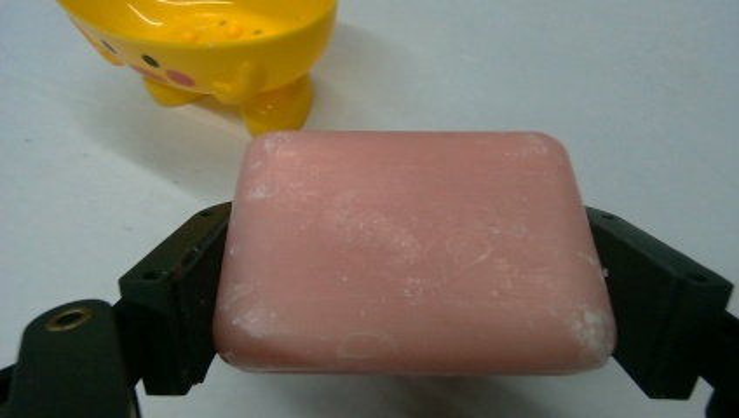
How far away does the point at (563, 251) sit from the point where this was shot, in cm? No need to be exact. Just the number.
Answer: 7
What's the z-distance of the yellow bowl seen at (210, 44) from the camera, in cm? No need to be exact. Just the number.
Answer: 12
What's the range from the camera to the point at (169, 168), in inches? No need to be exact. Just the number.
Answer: 7
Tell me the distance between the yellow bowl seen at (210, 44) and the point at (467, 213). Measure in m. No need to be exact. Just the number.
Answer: 0.10
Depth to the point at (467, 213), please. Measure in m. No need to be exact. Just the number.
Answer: 0.07
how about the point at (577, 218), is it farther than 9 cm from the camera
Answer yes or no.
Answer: no
